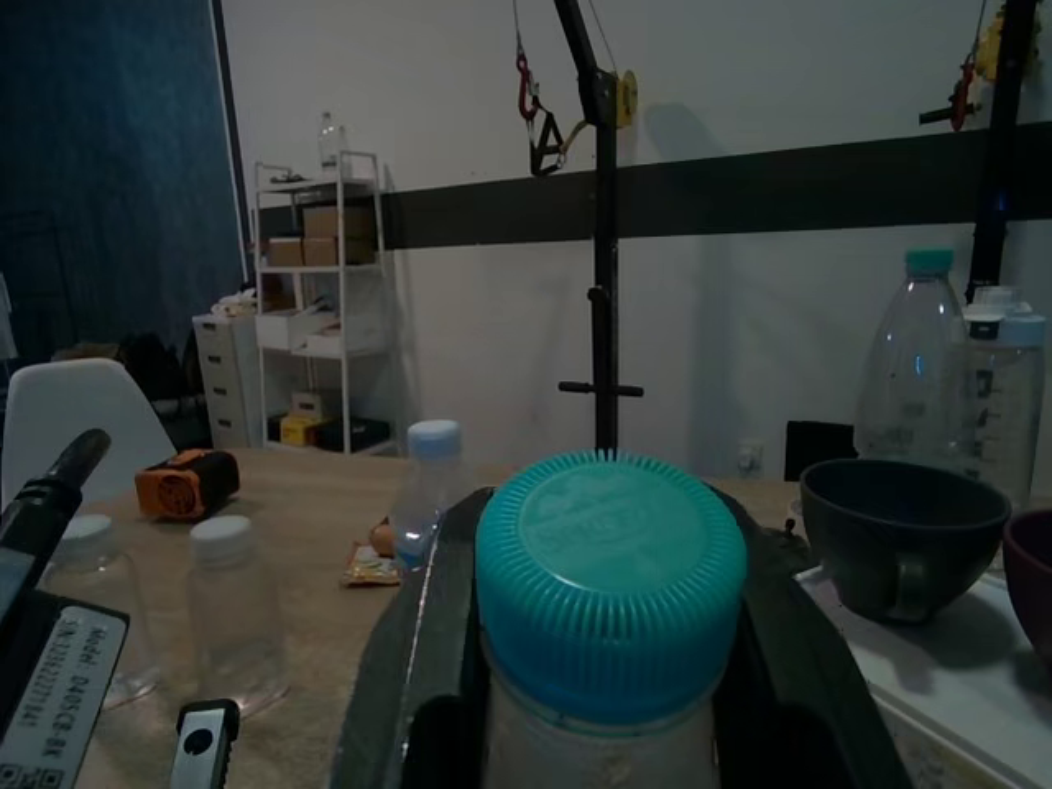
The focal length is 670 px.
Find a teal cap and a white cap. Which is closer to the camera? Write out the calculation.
Teal cap: at (922, 262), depth ≈ 49.7 cm
White cap: at (221, 541), depth ≈ 43.2 cm
Compare the depths: 43.2 < 49.7
Closer to the camera: white cap
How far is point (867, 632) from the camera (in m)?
0.338
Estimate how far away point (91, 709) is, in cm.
18.4
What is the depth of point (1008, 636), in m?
0.330
